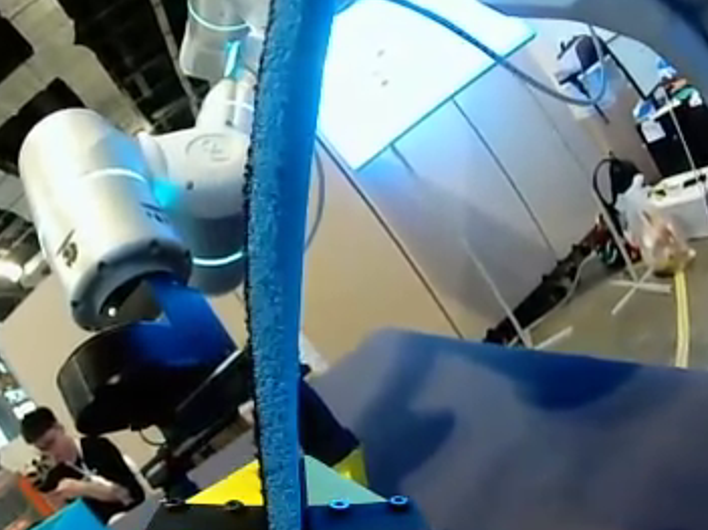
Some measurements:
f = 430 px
Input: Tell me how far into the scene pixel x=598, y=13 sits, measured from the camera.
Output: 0.34 metres
Input: Which of pixel x=388, y=222 and pixel x=414, y=119 is at the front, depth-wise?
Output: Pixel x=414, y=119
Input: How far into the scene is pixel x=612, y=214, counting from the camera?
Output: 2.10 metres
Input: How far is pixel x=481, y=222 from me, looking through this camera?
Output: 2.27 metres
Input: Depth of pixel x=479, y=121 from the viewer?
Output: 2.28 metres
